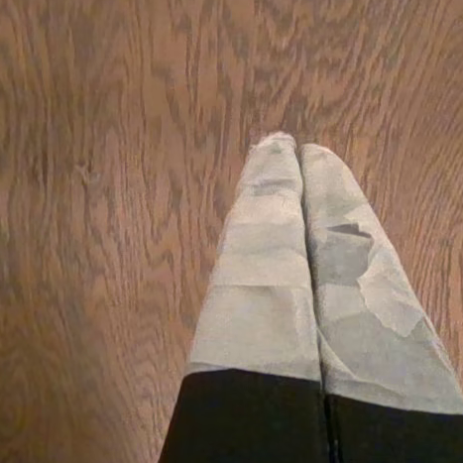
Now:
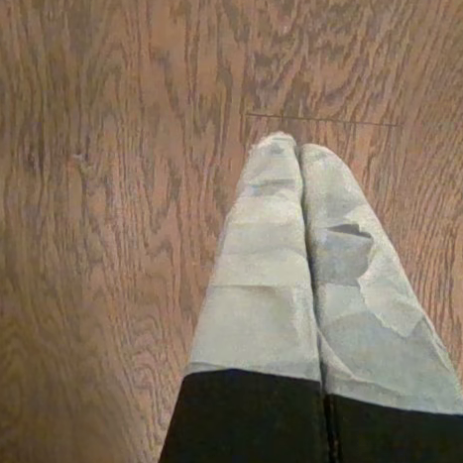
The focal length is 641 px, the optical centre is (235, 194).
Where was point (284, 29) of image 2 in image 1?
[282, 44]
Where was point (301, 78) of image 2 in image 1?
[300, 92]
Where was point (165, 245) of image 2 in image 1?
[166, 255]
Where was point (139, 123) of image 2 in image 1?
[141, 135]
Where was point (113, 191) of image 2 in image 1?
[115, 202]
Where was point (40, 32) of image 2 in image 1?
[45, 47]
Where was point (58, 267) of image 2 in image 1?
[61, 277]
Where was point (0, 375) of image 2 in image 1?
[3, 384]
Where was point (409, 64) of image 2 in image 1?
[405, 78]
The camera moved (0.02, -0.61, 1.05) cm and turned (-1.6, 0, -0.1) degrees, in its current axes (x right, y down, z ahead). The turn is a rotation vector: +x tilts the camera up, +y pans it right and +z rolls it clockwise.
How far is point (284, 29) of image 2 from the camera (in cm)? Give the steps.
In image 1: (282, 44)
Lens distortion: small
Without the rotation = (282, 44) rotated by (1.6, 0, 0.1) degrees = (283, 25)
Shift in y = 25 - 29 = -4 px, too small to triangulate
Depth ~ 52.3 cm
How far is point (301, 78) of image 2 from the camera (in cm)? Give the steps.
In image 1: (300, 92)
Lens distortion: small
Without the rotation = (300, 92) rotated by (1.6, 0, 0.1) degrees = (301, 74)
Shift in y = 74 - 78 = -4 px, too small to triangulate
Depth ~ 52.7 cm
